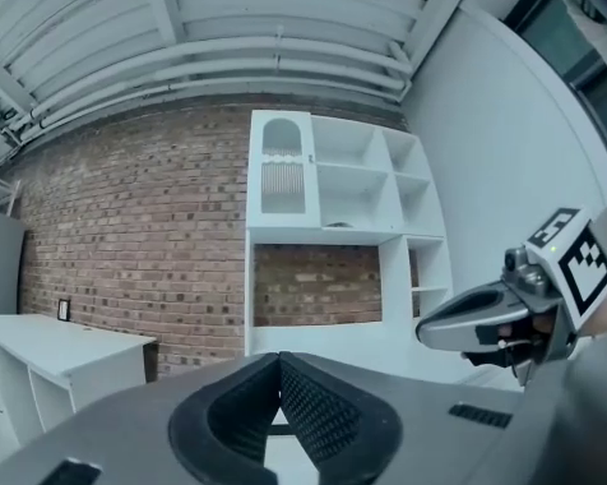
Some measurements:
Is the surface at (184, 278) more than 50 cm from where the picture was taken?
Yes
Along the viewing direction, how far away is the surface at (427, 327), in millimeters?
Maybe 149 mm.
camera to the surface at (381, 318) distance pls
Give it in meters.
Close to 0.996 m.
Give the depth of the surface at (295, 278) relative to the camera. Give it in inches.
The camera is 40.7 in from the surface at (295, 278).
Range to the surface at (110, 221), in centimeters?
It's 90.2 cm away.
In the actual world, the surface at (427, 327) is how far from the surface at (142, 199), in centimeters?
roughly 145.3 cm
